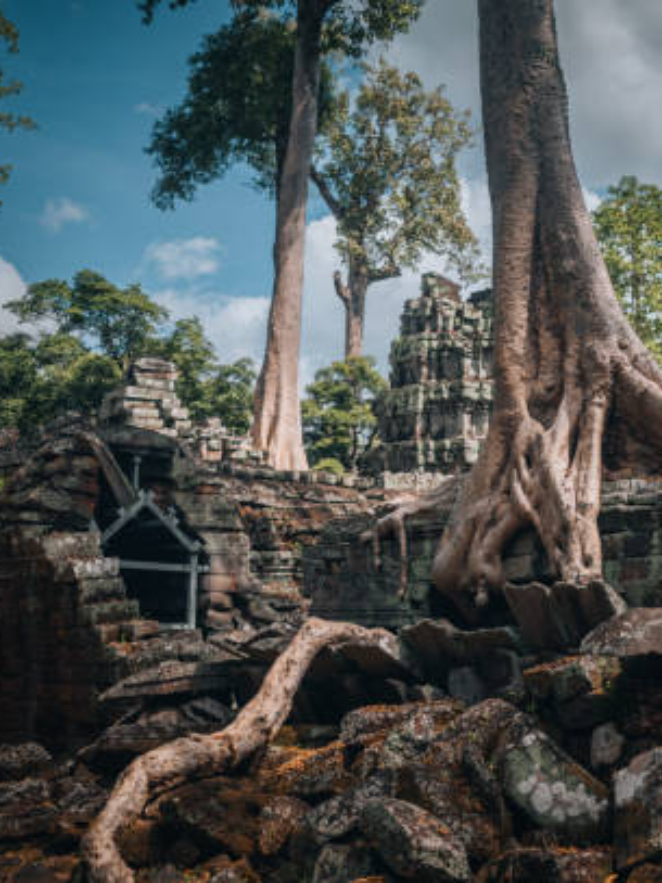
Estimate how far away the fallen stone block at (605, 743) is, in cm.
467.2
